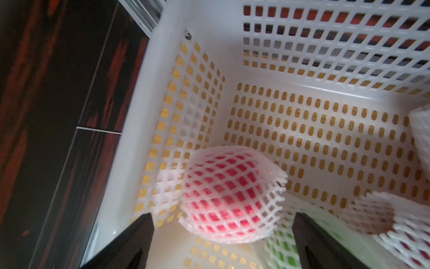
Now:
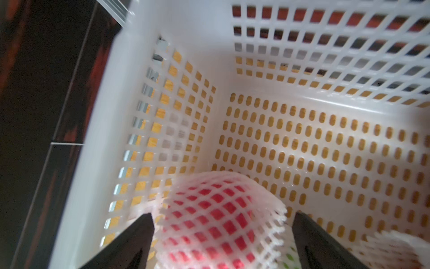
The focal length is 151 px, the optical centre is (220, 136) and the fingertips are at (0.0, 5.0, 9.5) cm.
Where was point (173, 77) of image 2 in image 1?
[194, 64]
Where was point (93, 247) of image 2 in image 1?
[133, 197]
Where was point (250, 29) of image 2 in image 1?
[257, 26]
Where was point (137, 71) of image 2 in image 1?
[169, 56]
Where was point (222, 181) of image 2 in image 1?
[234, 152]
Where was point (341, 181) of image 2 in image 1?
[334, 157]
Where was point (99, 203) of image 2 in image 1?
[138, 162]
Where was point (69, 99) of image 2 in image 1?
[92, 88]
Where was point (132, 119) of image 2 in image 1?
[164, 95]
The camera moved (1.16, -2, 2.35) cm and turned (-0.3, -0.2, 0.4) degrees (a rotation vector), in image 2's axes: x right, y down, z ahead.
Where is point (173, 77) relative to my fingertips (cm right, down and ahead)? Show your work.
In image 1: (194, 64)
Lens distortion: small
With the camera's turn undone = (194, 64) rotated by (0.3, 0.2, -0.4) degrees = (194, 63)
Parallax in x = 194 - 173 = 21 px
Pixels from centre = 194 - 220 = -26 px
Depth = (focal length × move right - pixels from centre × move ahead) / parallax = (151 × 1.16 - (-26) × 2.35) / 21 = (175.16 - (-61.1)) / 21 = 236.26 / 21 = 11.3 cm
Right of the camera ≈ -3.4 cm
Down from the camera ≈ -4.1 cm
Offset = (right, down, depth) - fingertips = (-3.4, -4.1, 11.3) - (0.0, 5.0, 9.5) = (-3.4, -9.1, 1.8) cm
Between the fingers? no
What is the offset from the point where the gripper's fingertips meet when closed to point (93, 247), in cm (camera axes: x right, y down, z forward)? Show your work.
In image 1: (133, 197)
Lens distortion: small
With the camera's turn undone = (133, 197) rotated by (0.3, 0.2, -0.4) degrees = (134, 197)
Parallax in y = 197 - 247 = -50 px
Pixels from centre = 197 - 136 = 61 px
Depth = (focal length × move down - pixels from centre × move ahead) / parallax = (151 × (-2) - 61 × 2.35) / (-50) = (-302 - 143.35) / (-50) = -445.35 / (-50) = 8.9 cm
Right of the camera ≈ -7.5 cm
Down from the camera ≈ 6.1 cm
Offset = (right, down, depth) - fingertips = (-7.5, 6.1, 8.9) - (0.0, 5.0, 9.5) = (-7.5, 1.1, -0.6) cm
Between the fingers? no
